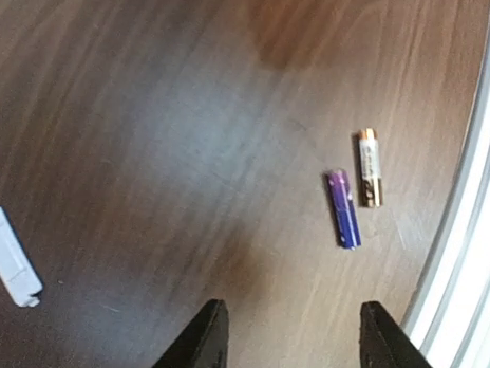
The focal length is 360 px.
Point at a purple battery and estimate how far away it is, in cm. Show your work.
Location: (338, 183)
Endpoints: (335, 169), (352, 248)
Size in pixels = √((352 − 335)² + (248 − 169)²) = 81 px
Actual size ≈ 4.4 cm
Depth = focal length × actual size / size in pixels = 360 × 4.4 / 81 = 19.6 cm
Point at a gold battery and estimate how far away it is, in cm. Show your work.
Location: (369, 148)
Endpoints: (369, 128), (371, 206)
Size in pixels = √((371 − 369)² + (206 − 128)²) = 78 px
Actual size ≈ 4.3 cm
Depth = focal length × actual size / size in pixels = 360 × 4.3 / 78 = 19.8 cm
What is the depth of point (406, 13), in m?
0.23
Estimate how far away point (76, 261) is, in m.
0.16
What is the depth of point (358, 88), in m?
0.21
